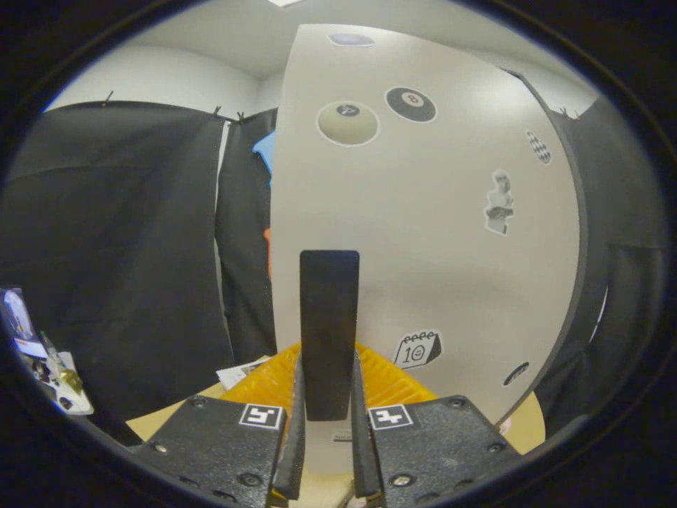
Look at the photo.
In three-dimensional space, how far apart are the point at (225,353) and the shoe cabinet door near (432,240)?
112.2 cm.
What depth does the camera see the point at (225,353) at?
92.4 cm.
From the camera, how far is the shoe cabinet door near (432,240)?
17.4 cm.
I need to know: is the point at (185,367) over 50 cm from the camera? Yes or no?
Yes.
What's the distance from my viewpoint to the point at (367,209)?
16.9 cm.
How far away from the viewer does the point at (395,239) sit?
17.2 cm.
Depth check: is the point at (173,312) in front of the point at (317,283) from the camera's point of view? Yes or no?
No.
